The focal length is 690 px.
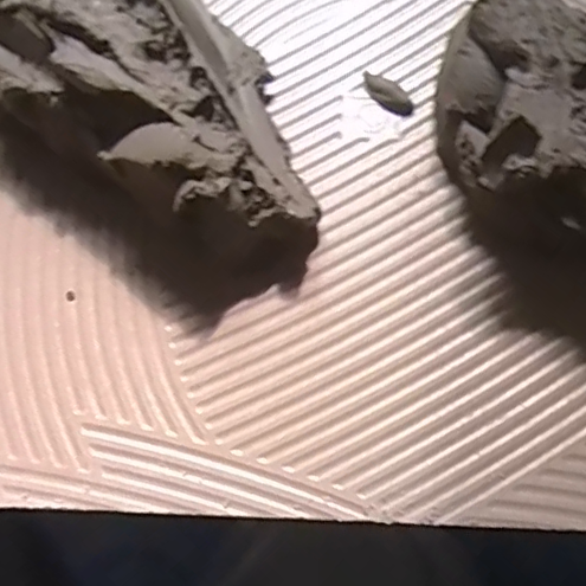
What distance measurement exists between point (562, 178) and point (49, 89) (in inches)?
9.55

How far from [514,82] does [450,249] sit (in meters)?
0.093

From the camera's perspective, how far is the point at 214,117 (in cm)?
33.8

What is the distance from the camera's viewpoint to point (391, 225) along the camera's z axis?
1.229 ft

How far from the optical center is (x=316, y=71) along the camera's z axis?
1.323 feet

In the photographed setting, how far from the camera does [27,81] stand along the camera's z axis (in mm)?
351

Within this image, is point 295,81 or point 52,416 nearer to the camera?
point 52,416

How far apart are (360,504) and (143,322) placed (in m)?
0.146

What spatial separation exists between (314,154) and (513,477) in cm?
20.2

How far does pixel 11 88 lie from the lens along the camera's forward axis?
35.8 cm

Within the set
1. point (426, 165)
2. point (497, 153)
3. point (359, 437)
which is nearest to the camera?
point (497, 153)

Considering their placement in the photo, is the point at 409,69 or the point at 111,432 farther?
the point at 409,69

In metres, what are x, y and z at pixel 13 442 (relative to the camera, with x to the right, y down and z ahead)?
(-0.137, 0.075, 0.350)

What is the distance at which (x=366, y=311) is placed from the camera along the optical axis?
36.0cm

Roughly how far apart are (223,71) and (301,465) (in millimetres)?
210

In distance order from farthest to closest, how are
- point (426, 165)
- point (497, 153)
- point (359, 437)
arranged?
1. point (426, 165)
2. point (359, 437)
3. point (497, 153)

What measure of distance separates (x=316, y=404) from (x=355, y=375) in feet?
0.081

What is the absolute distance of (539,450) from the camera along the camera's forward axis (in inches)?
13.01

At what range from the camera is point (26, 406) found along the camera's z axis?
35.6 centimetres

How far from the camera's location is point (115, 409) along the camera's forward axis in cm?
35.4

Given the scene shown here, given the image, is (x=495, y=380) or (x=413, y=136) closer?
(x=495, y=380)

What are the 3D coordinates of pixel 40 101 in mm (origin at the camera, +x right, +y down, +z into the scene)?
(-119, -90, 355)

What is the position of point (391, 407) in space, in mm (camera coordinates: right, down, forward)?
(51, 59, 345)
